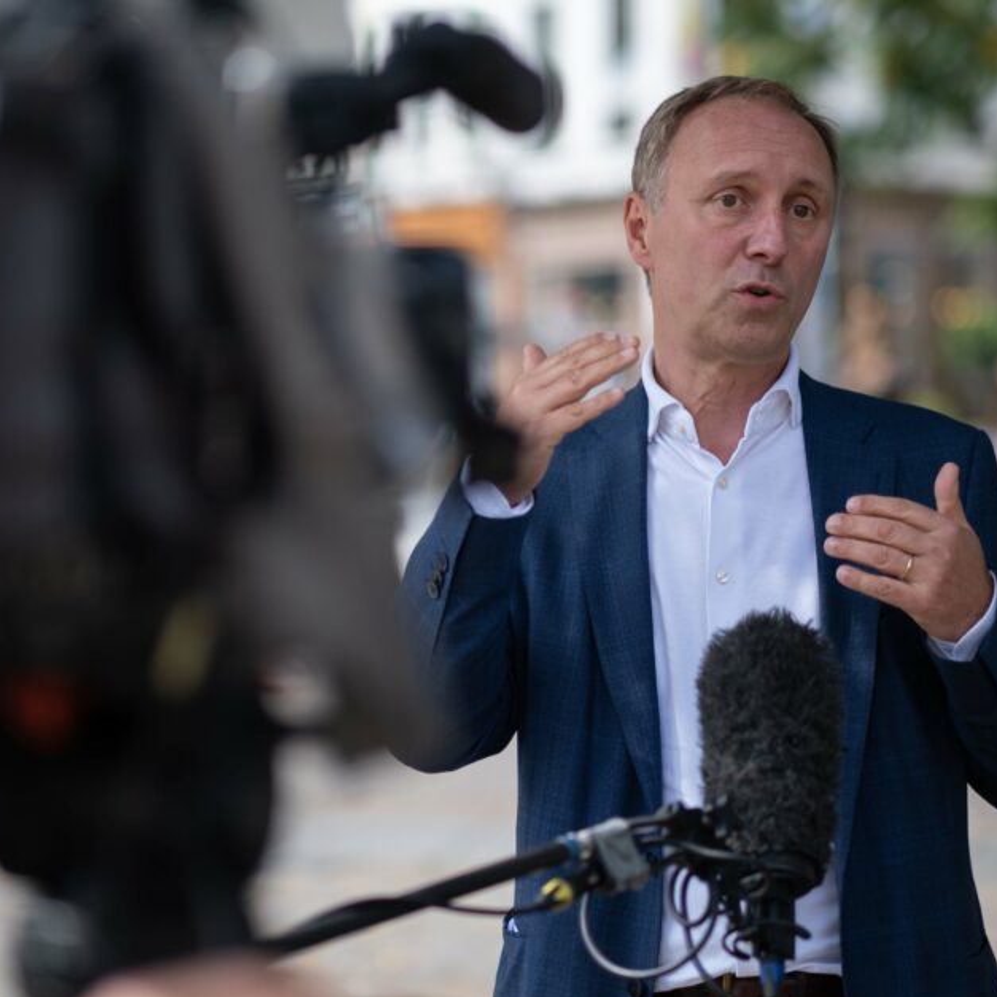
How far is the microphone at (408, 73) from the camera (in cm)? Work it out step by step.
Opposite edges: (282, 116), (546, 79)
Physical span parallel to the image plane ≈ 14.2 cm
Apparent span = √((546 − 282)² + (116 − 79)²) = 267 px
Focal length ≈ 3800 px
Depth = focal length × physical span / apparent span = 3800 × 14.2 / 267 = 202.1 cm
